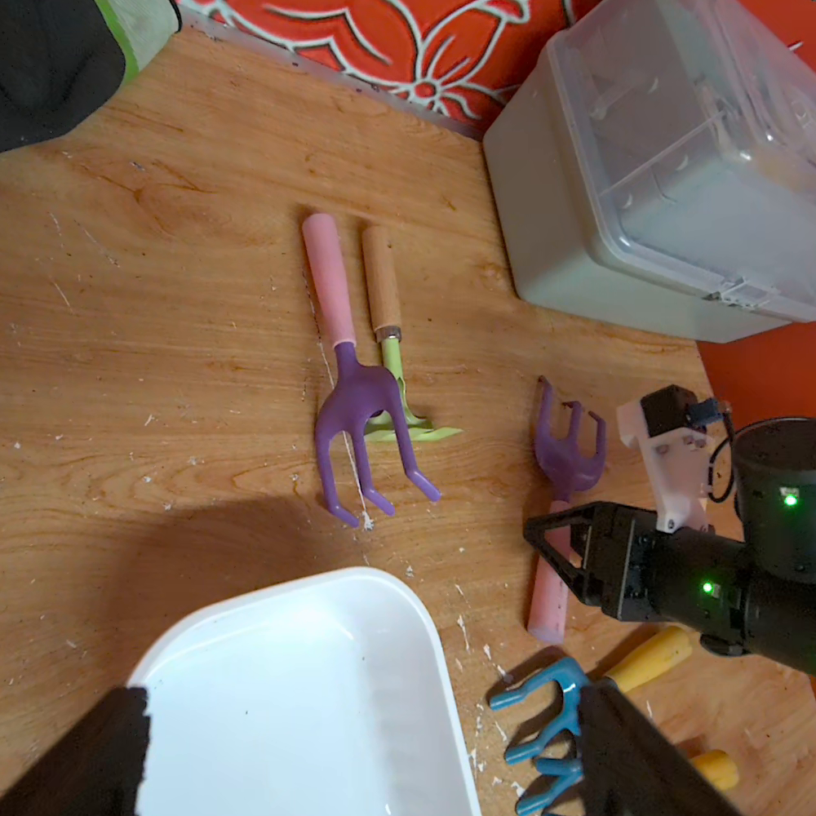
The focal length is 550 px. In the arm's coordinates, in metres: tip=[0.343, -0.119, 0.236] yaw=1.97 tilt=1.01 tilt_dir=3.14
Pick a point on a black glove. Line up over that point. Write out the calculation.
Black glove: at (18, 46)
Going straight down, the gripper lands at: (116, 684)
Offset right in the picture: about -0.111 m
Offset up in the picture: about 0.311 m
Picture right, in the arm's axes = (cos(yaw), sin(yaw)) = (cos(1.97), sin(1.97)) = (-0.389, 0.921)
Picture up, in the arm's axes = (-sin(yaw), cos(yaw)) = (-0.921, -0.389)
Move = offset right * picture right + offset up * picture up = -0.111 * (-0.389, 0.921) + 0.311 * (-0.921, -0.389) = (-0.243, -0.223) m
Goal = tip + move = (0.343, -0.119) + (-0.243, -0.223) = (0.100, -0.342) m
Distance to move = sqrt((-0.243)^2 + (-0.223)^2) = 0.330 m
Lined up before moving (within 0.02 m)? 0.330 >= 0.02, so no
